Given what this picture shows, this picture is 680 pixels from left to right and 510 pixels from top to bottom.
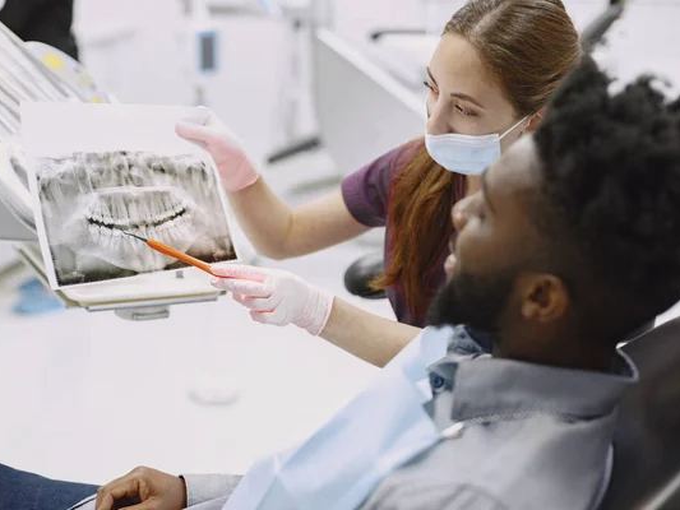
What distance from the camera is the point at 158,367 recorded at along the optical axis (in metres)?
2.44

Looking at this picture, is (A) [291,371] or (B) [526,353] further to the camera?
(A) [291,371]

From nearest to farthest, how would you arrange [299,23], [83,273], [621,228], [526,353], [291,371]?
[621,228] → [526,353] → [83,273] → [291,371] → [299,23]

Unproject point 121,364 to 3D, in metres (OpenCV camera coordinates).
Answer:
(-0.71, 0.36, 2.45)

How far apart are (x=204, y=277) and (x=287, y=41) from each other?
12.7ft

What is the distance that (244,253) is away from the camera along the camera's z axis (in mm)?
1348

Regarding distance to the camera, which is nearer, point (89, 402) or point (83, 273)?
point (83, 273)

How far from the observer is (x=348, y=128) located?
10.8 feet

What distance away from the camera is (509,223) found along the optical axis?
2.37 ft

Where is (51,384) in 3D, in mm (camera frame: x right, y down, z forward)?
(-888, 399, 2314)

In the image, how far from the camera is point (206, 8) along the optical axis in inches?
164

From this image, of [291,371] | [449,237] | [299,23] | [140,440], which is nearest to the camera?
[449,237]

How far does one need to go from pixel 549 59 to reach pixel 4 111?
932 mm

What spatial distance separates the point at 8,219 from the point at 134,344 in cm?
145

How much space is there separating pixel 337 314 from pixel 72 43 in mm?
1766

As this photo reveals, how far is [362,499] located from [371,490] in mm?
13

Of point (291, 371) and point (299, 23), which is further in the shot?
point (299, 23)

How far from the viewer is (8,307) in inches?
108

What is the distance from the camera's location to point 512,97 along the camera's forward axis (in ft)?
4.11

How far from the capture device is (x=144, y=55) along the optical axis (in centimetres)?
473

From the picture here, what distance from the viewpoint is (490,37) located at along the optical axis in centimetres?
121

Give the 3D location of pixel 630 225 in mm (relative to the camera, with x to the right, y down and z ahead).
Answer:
(240, -25, 624)

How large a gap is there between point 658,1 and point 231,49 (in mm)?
2591
